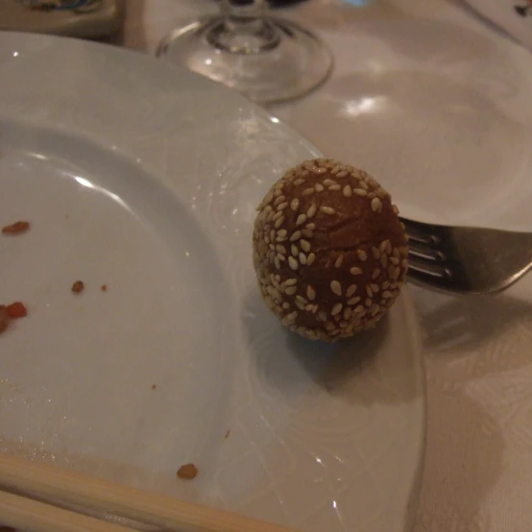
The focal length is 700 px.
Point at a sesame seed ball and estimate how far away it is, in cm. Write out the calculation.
Position in the image: (329, 251)
Endpoints: (320, 158), (337, 339)
Size in the image = √((337 - 320)² + (339 - 158)²) = 182 px
True size ≈ 4.4 cm
Distance from the camera = focal length × true size / size in the image = 700 × 4.4 / 182 = 16.9 cm
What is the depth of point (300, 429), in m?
0.17
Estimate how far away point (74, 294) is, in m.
0.21
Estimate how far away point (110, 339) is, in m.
0.20
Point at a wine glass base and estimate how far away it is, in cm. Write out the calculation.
Position in the image: (249, 61)
Endpoints: (158, 46), (329, 69)
Size in the image = √((329 - 158)² + (69 - 46)²) = 173 px
True size ≈ 7.2 cm
Distance from the camera = focal length × true size / size in the image = 700 × 7.2 / 173 = 29.1 cm
